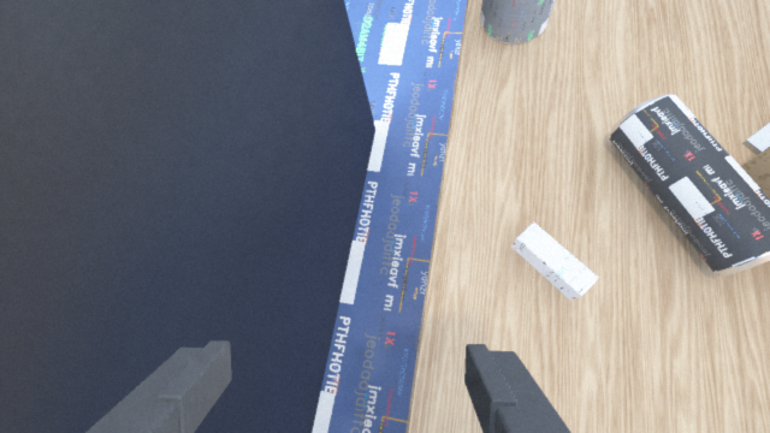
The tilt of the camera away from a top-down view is 21 deg.
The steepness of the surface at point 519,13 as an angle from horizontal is 90 deg.
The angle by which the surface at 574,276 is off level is 0 deg.
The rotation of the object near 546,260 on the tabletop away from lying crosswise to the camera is 48 deg.
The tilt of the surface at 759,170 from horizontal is 90 deg.
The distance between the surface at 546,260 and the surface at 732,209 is 12.1 centimetres.
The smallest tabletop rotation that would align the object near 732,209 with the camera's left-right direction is 66 deg.
